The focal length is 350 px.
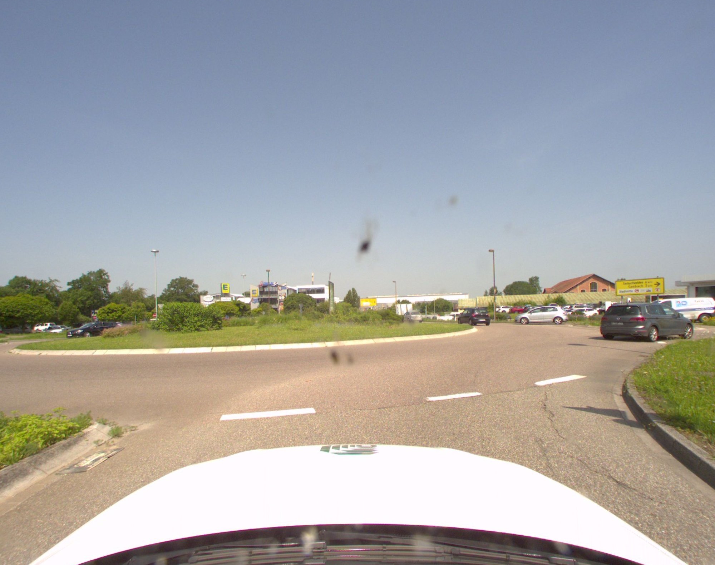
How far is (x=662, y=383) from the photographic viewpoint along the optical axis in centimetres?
559

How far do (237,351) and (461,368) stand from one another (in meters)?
7.42

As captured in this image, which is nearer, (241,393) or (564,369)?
(241,393)

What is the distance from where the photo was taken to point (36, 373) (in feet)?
28.6

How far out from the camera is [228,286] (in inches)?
2743

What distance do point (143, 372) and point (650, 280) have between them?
2706 cm

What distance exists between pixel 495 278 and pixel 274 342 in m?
33.2

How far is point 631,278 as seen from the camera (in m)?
22.8

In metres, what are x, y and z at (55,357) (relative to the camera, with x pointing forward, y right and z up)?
(12.03, -11.04, -2.69)

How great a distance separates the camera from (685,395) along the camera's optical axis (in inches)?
192

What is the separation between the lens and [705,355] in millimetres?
9012

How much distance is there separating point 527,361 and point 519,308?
65.9 m

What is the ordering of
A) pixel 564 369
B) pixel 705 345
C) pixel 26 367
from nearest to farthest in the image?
pixel 564 369 → pixel 26 367 → pixel 705 345

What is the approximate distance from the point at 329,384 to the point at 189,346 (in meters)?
7.80

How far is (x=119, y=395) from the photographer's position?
6240 millimetres

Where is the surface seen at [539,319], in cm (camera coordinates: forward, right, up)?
(3055, 1564, -325)

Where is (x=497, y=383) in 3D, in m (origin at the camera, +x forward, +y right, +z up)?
(6.66, 2.69, -1.94)

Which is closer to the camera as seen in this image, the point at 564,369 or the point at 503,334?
the point at 564,369

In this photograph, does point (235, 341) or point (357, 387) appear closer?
point (357, 387)

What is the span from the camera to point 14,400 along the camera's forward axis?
617 cm

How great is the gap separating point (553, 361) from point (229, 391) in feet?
26.5

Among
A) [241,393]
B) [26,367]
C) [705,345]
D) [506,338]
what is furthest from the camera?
[506,338]

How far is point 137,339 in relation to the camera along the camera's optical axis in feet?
54.0
